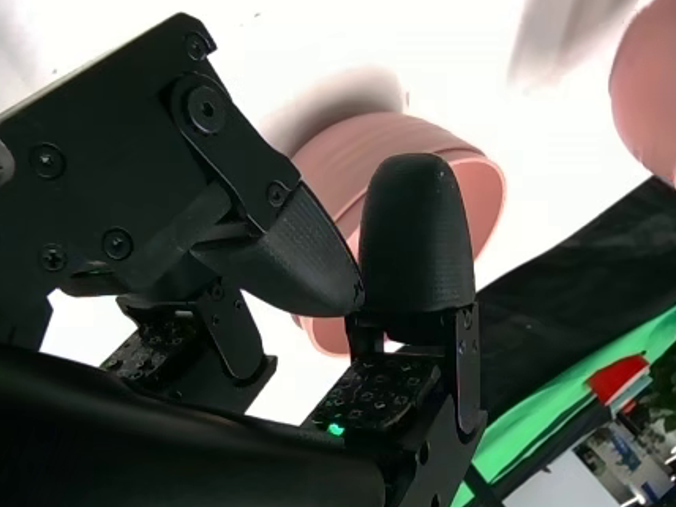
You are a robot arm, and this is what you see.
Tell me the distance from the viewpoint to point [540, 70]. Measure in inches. 16.6 in
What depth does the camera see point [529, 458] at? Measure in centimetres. 116.7 cm
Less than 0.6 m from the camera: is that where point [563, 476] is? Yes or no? no
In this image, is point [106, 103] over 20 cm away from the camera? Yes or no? no
